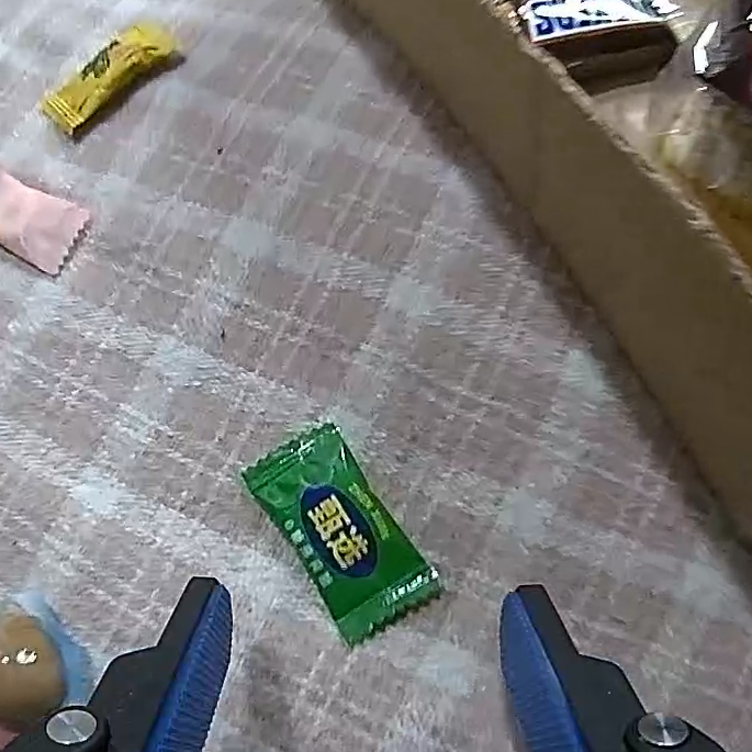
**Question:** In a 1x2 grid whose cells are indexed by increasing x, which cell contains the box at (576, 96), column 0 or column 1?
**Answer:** column 1

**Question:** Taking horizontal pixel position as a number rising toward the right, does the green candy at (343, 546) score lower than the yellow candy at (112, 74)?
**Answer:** no

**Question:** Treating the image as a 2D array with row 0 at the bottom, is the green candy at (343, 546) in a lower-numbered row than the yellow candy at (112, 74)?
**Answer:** yes

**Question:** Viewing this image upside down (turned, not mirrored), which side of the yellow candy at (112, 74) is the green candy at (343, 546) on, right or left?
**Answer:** left

